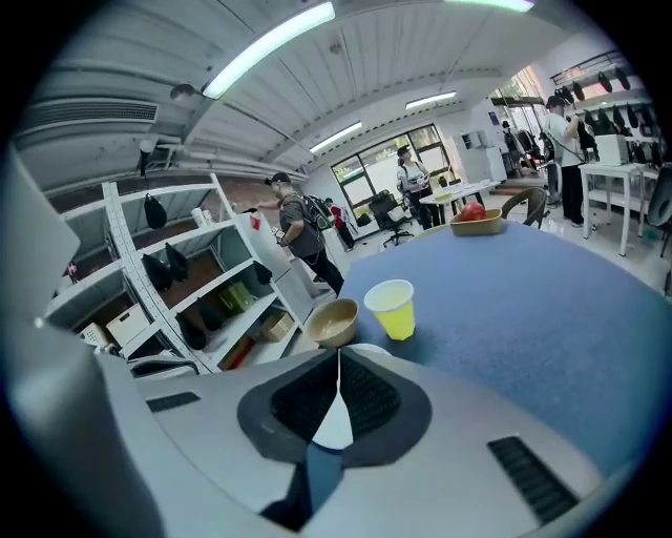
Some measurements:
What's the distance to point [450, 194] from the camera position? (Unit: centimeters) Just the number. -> 124.9
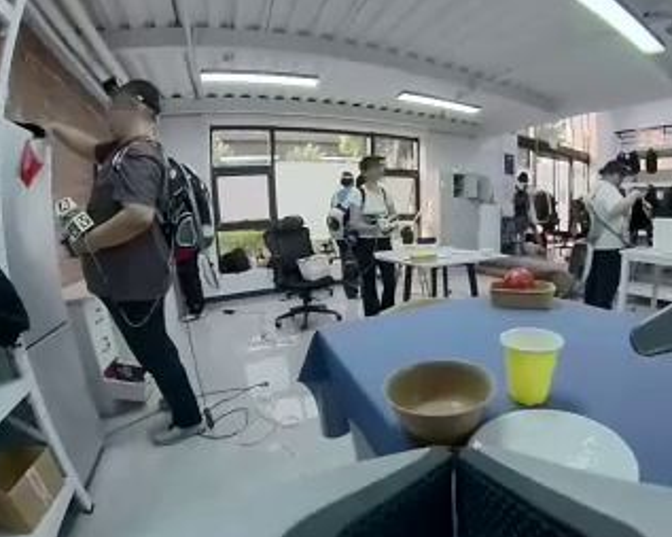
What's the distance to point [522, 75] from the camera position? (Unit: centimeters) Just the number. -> 332.9
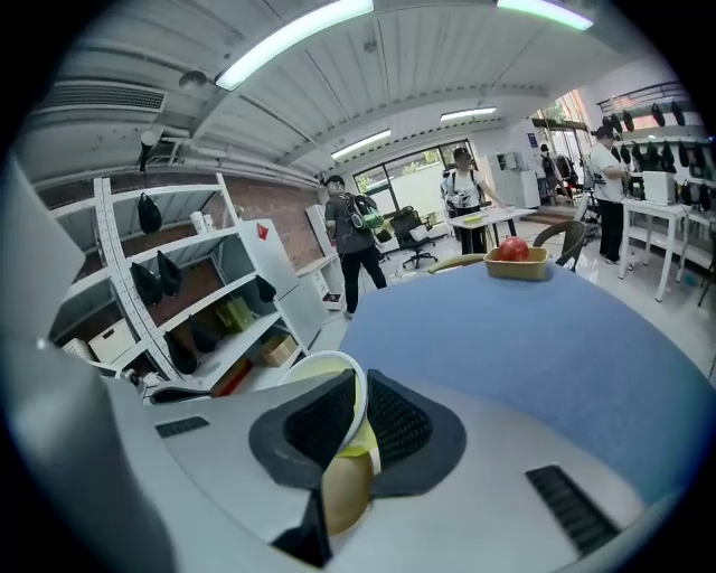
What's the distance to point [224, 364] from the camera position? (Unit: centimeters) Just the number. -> 90.5
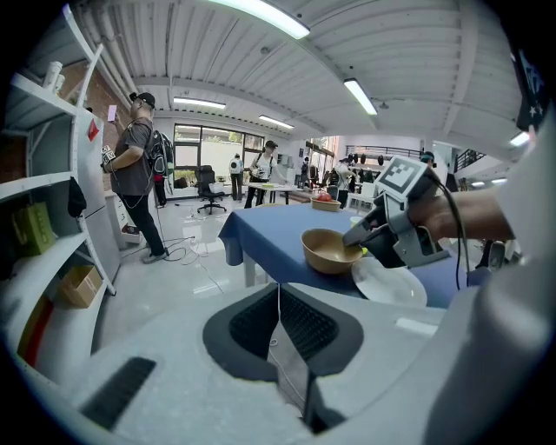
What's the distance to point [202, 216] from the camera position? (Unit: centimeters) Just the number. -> 251.1
